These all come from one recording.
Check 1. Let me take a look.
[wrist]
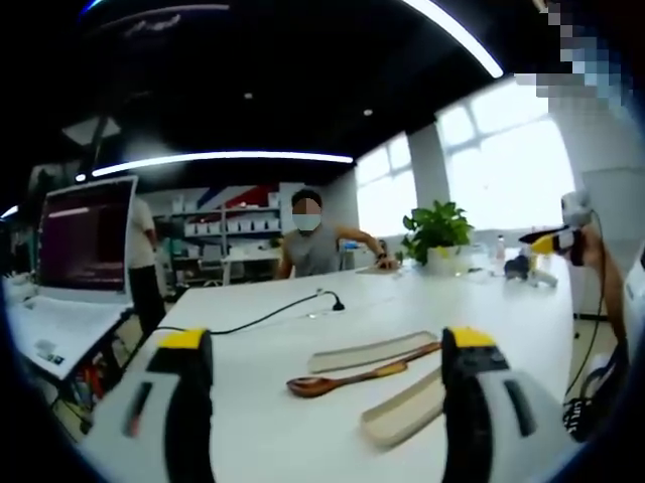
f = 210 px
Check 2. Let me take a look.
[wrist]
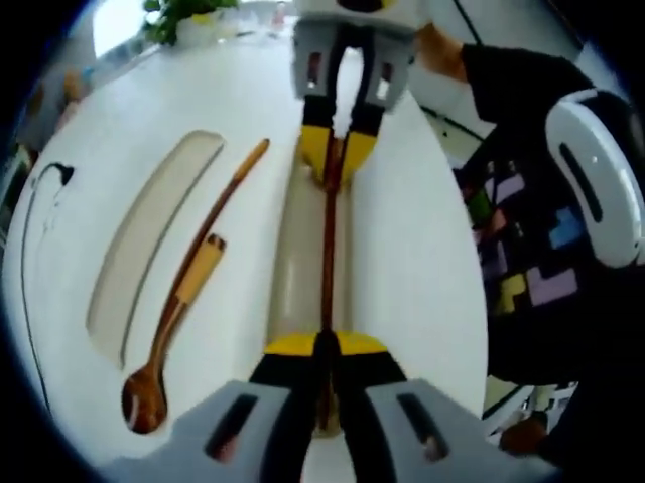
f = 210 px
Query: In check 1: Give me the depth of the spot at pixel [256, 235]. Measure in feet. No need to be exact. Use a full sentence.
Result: The estimated depth of the spot at pixel [256, 235] from the camera is 15 feet.
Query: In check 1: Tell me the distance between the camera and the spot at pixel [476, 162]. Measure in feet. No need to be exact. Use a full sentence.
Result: The spot at pixel [476, 162] lies at roughly 7 feet from the camera.
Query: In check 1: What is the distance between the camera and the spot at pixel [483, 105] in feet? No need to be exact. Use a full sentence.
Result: In camera coordinates, the spot at pixel [483, 105] has a depth of 5 feet.
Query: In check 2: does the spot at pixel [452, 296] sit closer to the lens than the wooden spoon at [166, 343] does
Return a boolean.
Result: False
